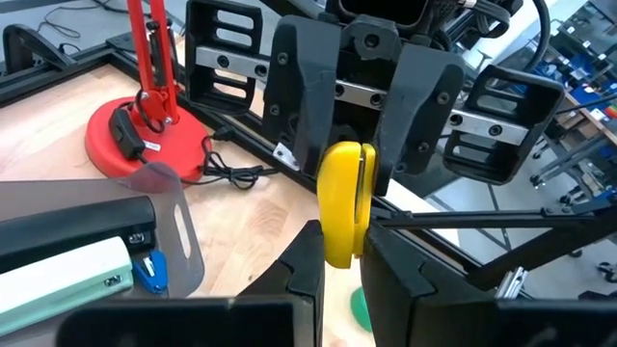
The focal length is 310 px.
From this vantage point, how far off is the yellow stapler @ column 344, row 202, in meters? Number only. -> 0.097
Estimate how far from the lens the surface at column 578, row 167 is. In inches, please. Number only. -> 146.0
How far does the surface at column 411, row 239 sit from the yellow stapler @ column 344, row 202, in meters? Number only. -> 0.492
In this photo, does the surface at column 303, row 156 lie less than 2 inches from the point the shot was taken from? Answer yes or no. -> No.
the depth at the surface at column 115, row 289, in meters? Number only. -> 0.283
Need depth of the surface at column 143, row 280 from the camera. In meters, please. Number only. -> 0.297
